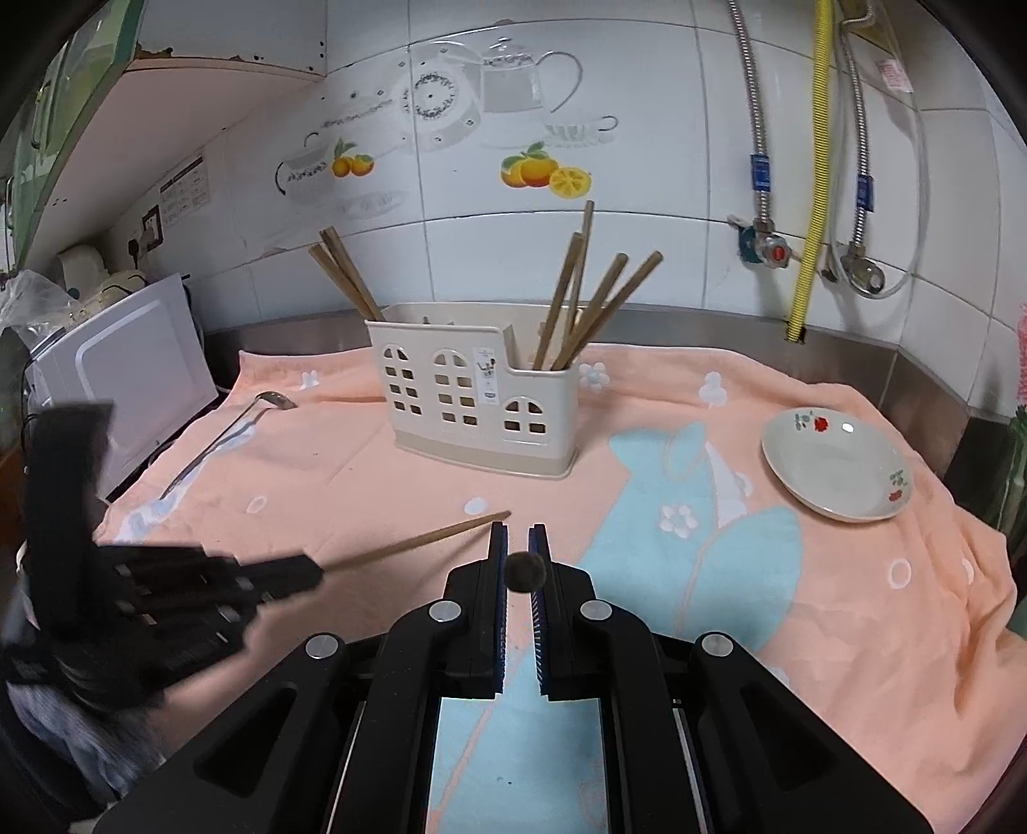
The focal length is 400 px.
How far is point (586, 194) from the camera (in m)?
0.370
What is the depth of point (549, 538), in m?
0.303
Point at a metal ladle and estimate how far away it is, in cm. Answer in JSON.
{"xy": [273, 398], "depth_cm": 47.9}
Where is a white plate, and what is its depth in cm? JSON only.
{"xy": [832, 461], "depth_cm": 32.4}
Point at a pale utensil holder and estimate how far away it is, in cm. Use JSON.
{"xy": [465, 395], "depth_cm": 33.9}
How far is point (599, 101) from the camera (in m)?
0.301
